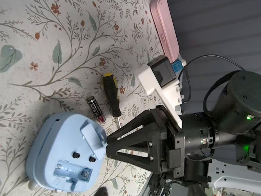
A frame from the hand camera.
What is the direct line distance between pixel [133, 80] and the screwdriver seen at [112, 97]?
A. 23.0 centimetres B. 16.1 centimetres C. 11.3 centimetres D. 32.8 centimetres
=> C
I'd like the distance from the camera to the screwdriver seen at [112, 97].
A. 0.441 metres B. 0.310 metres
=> B
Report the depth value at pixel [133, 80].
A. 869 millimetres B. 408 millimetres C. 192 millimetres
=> B
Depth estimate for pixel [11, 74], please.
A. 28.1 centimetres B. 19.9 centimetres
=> B
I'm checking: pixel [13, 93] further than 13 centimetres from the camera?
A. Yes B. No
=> A
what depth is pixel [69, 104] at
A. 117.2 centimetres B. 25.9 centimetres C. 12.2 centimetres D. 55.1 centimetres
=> B
